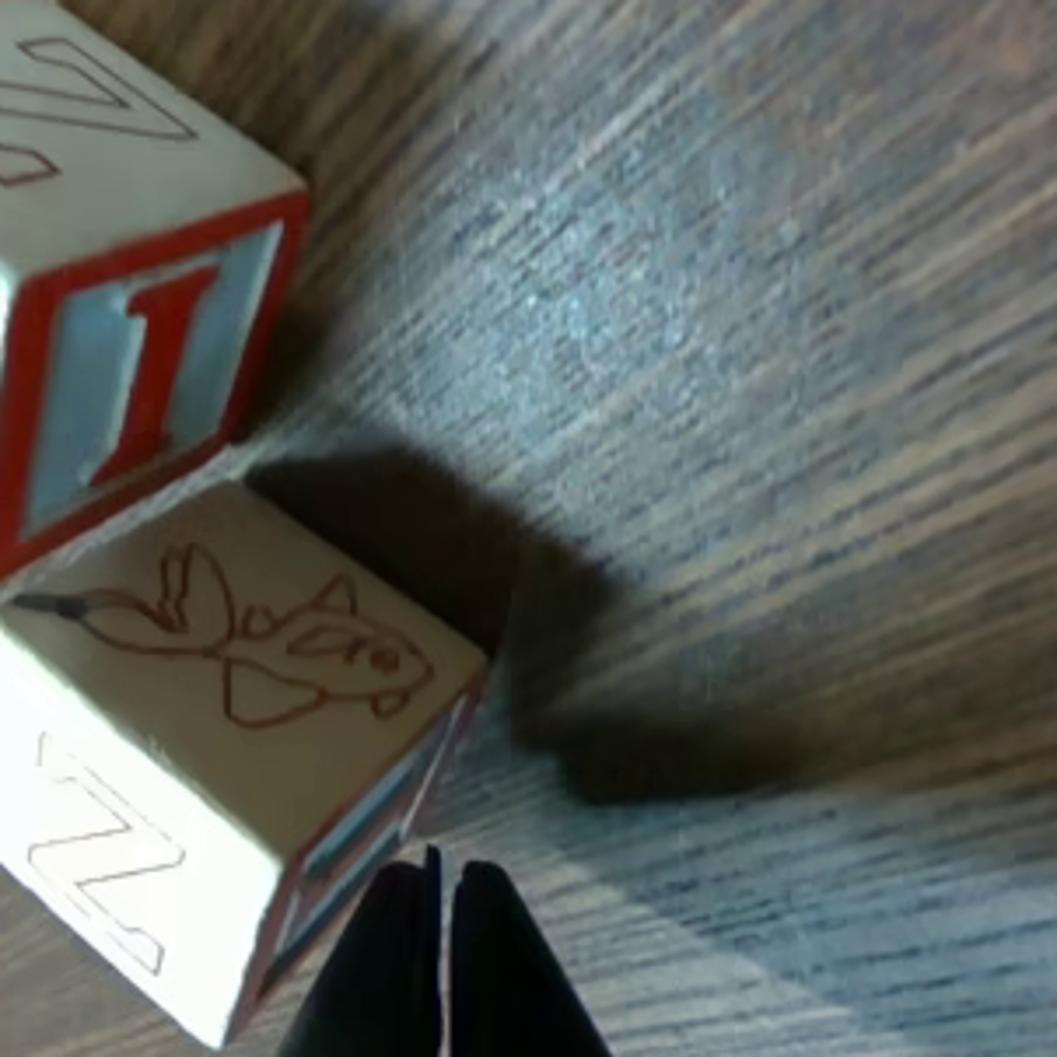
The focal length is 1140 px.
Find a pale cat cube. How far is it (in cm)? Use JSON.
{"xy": [225, 698], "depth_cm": 8.5}
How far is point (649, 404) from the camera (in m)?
0.081
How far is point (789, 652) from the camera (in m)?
0.083
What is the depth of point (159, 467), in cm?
9.6
